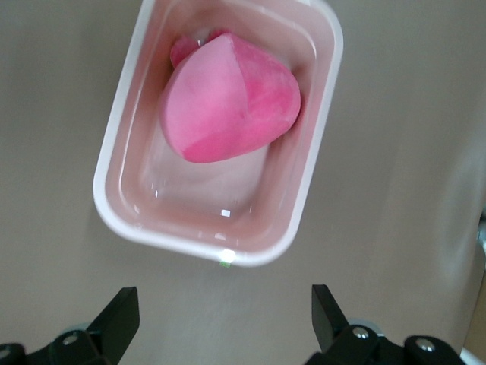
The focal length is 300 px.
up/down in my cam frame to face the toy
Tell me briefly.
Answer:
Up, in its own frame.
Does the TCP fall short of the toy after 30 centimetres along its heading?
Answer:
no
